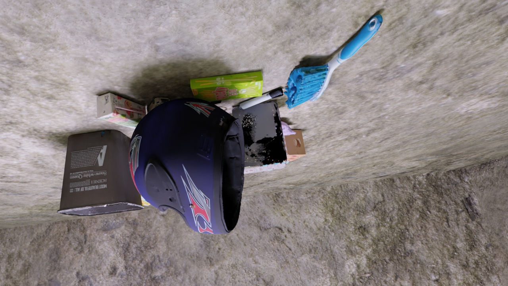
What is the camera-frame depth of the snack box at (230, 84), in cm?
81.7
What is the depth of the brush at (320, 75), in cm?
75.7
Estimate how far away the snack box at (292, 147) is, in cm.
128.0
